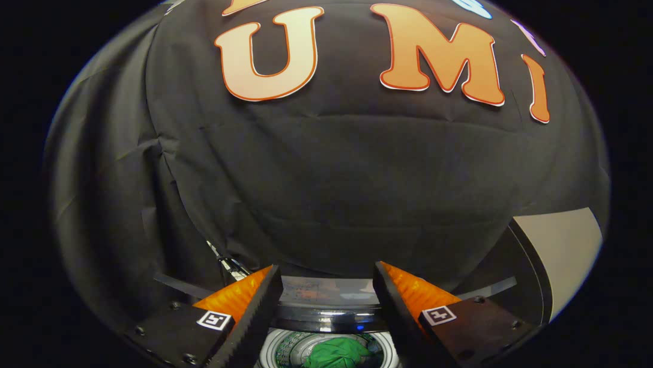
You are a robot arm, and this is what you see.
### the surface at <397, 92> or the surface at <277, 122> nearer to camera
The surface at <397, 92>

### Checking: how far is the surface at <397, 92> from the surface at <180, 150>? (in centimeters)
Approx. 67.1cm

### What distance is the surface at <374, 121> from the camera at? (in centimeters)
Approx. 44.3cm

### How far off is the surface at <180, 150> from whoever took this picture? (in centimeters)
Approx. 49.4cm

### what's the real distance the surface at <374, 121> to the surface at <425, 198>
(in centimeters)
Approx. 29.6cm

